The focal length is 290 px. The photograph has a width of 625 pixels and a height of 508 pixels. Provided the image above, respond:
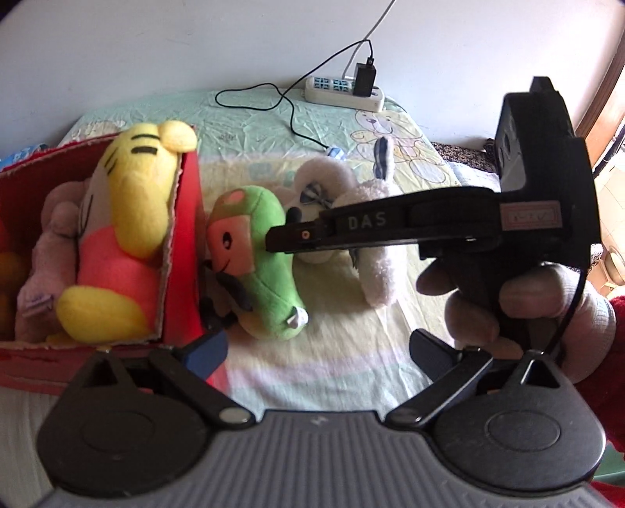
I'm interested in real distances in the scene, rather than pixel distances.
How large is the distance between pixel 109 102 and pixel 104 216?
588 mm

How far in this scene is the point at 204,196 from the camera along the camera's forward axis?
13.36 inches

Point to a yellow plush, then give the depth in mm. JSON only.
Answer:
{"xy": [137, 203], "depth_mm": 125}

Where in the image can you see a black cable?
(291,115)

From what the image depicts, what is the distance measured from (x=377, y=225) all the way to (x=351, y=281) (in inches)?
7.30

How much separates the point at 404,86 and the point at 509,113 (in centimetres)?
66.0

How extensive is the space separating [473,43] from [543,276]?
2.524ft

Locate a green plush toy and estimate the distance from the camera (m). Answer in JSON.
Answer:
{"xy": [266, 281], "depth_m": 0.209}

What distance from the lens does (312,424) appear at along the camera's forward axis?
5.7 cm

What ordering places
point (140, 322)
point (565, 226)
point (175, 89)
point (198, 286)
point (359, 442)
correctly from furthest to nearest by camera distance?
point (175, 89)
point (198, 286)
point (140, 322)
point (565, 226)
point (359, 442)

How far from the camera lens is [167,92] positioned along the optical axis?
19.80 inches

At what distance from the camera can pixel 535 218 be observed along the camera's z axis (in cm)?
9.5

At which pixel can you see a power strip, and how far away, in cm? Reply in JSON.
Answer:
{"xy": [340, 92], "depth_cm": 52.9}

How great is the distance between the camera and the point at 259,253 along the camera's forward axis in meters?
0.209

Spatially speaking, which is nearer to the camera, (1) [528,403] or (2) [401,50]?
(1) [528,403]

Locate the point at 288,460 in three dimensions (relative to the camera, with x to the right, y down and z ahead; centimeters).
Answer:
(-0.6, 3.9, 4.7)

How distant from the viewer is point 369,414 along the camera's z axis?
6.1cm

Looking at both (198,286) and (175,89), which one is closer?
(198,286)

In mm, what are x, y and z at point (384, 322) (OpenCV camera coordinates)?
(62, 62, 279)

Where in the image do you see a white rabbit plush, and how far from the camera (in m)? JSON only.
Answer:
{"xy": [375, 270], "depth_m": 0.241}

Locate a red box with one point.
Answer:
[182, 250]

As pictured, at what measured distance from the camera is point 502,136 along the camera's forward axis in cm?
13.3

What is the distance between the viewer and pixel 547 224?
3.65 inches
